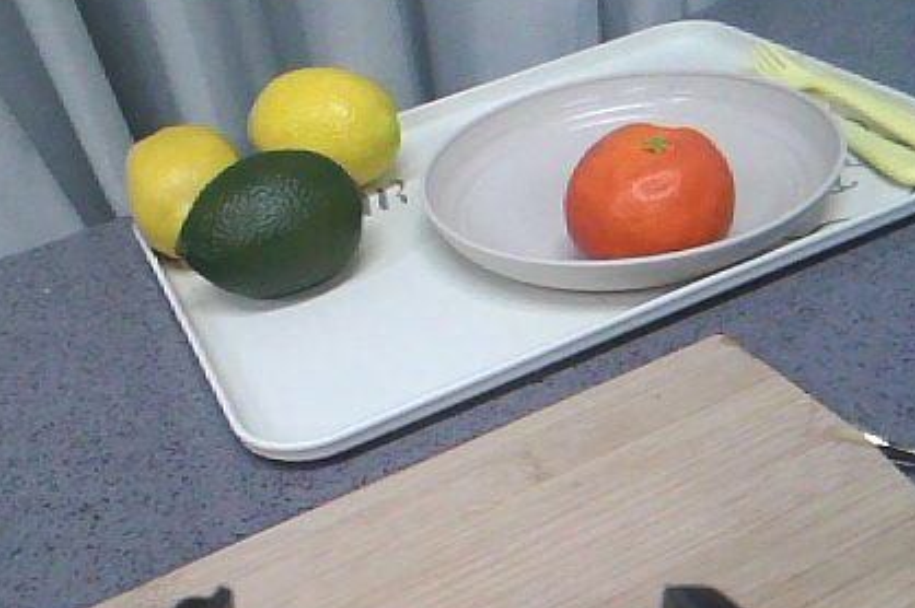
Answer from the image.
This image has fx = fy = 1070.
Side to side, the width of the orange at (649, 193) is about 2.7 inches.
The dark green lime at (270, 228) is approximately 3.0 inches in width.
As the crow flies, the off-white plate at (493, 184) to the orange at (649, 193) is 5.9 inches.
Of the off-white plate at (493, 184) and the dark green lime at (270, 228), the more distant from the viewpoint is the off-white plate.
